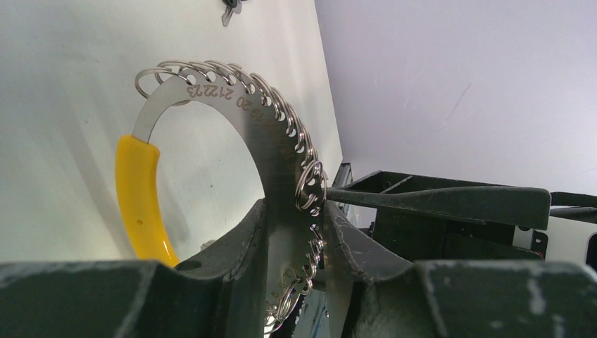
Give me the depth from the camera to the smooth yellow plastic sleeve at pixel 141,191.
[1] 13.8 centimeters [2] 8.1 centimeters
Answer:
1
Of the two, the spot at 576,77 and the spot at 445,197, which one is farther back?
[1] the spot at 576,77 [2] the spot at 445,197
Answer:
1
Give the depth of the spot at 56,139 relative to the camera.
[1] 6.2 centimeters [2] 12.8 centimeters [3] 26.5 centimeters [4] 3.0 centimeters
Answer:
2
